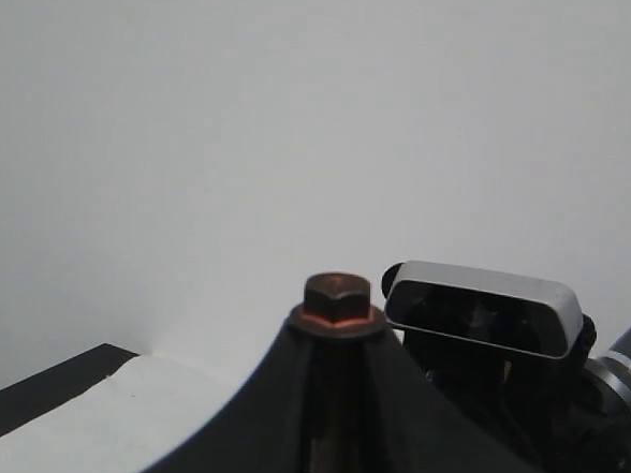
(1) Hey, which is nearer the camera, the spot at (285, 176) or the spot at (546, 445)?
Solution: Pretty sure it's the spot at (546, 445).
(2) how far away is the spot at (460, 114) from the camera in this shot
A rough figure will do.
Solution: Roughly 601 mm.
(3) How far away from the viewer does the spot at (576, 10) sit? A rough figure will do.
Solution: Close to 535 mm.
(4) How far back from the lens is the spot at (495, 203)? A rough figure will do.
Solution: It's about 614 mm away.
(5) Compute the depth of the spot at (309, 106) in camera coordinates. A rough figure will do.
Solution: Looks like 658 mm.
(6) How distant is the spot at (285, 176) from the spot at (495, 203)? A rough figure will do.
Solution: That's roughly 264 mm.
